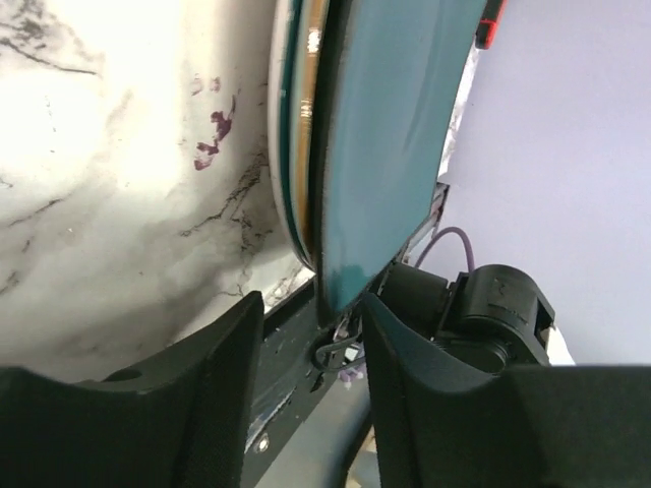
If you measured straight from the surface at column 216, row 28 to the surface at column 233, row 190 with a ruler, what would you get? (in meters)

0.051 m

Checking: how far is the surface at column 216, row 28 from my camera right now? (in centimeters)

10.7 cm

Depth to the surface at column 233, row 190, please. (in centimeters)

13.9 cm

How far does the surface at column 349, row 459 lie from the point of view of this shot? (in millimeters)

576 mm

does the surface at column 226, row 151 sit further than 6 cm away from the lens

yes

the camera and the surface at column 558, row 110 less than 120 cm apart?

yes

